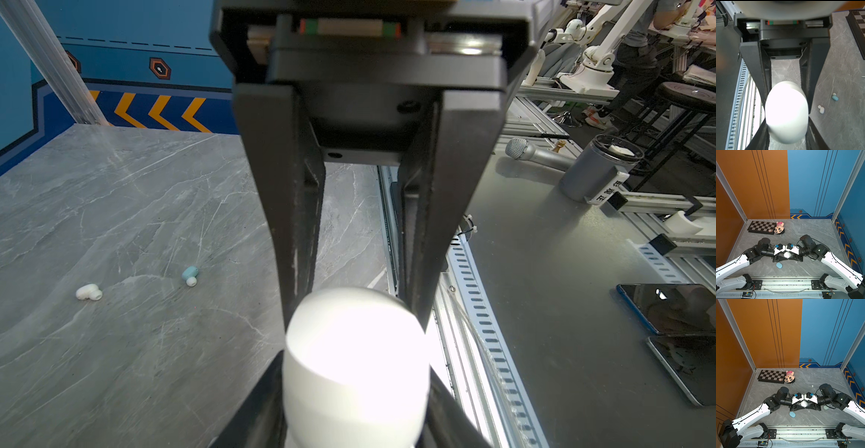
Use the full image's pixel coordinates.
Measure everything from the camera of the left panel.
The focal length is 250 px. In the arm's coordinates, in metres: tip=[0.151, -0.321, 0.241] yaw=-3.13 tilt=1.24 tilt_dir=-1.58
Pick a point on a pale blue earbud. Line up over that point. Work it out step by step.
Pale blue earbud: at (189, 274)
Spot straight below the gripper: (347, 363)
Offset right in the picture ≈ -0.204 m
Offset up in the picture ≈ 0.165 m
Picture right, in the arm's axes = (cos(yaw), sin(yaw)) = (cos(-3.13), sin(-3.13)) = (-1.000, -0.012)
Picture up, in the arm's axes = (-sin(yaw), cos(yaw)) = (0.012, -1.000)
Move = offset right · picture right + offset up · picture up = -0.204 · (-1.000, -0.012) + 0.165 · (0.012, -1.000) = (0.206, -0.163) m
Goal = tip + move = (0.151, -0.321) + (0.206, -0.163) = (0.357, -0.484) m
Length of the move = √(0.206² + (-0.163)²) = 0.263 m
Already lined up (within 0.02 m)? 0.263 ≥ 0.02, so no
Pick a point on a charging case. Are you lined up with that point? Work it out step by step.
Charging case: at (356, 368)
Spot straight below the gripper: (347, 363)
Offset right in the picture ≈ 0.000 m
Offset up in the picture ≈ -0.010 m
Picture right, in the arm's axes = (cos(yaw), sin(yaw)) = (cos(-3.13), sin(-3.13)) = (-1.000, -0.012)
Picture up, in the arm's axes = (-sin(yaw), cos(yaw)) = (0.012, -1.000)
Move = offset right · picture right + offset up · picture up = 0.000 · (-1.000, -0.012) + (-0.010) · (0.012, -1.000) = (0.000, 0.010) m
Goal = tip + move = (0.151, -0.321) + (0.000, 0.010) = (0.151, -0.311) m
Length of the move = √(0.000² + 0.010²) = 0.010 m
Lined up (within 0.02 m)? 0.010 < 0.02, so yes
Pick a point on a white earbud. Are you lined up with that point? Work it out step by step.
White earbud: at (88, 292)
Spot straight below the gripper: (347, 363)
Offset right in the picture ≈ -0.318 m
Offset up in the picture ≈ 0.139 m
Picture right, in the arm's axes = (cos(yaw), sin(yaw)) = (cos(-3.13), sin(-3.13)) = (-1.000, -0.012)
Picture up, in the arm's axes = (-sin(yaw), cos(yaw)) = (0.012, -1.000)
Move = offset right · picture right + offset up · picture up = -0.318 · (-1.000, -0.012) + 0.139 · (0.012, -1.000) = (0.320, -0.135) m
Goal = tip + move = (0.151, -0.321) + (0.320, -0.135) = (0.471, -0.456) m
Length of the move = √(0.320² + (-0.135)²) = 0.347 m
Lined up (within 0.02 m)? 0.347 ≥ 0.02, so no
